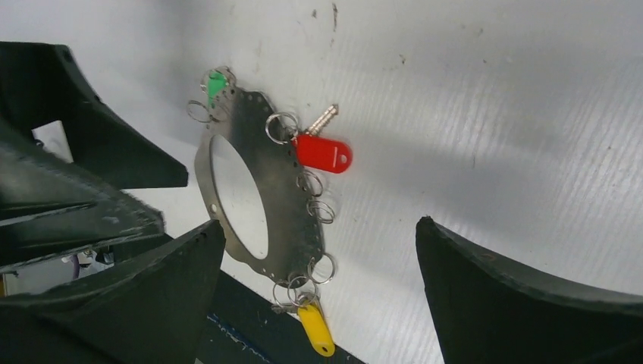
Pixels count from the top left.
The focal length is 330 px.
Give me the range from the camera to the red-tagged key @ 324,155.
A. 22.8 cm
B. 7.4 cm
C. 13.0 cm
A

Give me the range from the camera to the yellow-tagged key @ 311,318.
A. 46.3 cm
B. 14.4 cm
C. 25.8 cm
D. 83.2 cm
C

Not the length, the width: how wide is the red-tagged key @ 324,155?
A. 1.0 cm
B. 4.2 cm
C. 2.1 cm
C

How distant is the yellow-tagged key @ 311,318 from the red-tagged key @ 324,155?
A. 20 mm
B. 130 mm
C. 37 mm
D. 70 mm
B

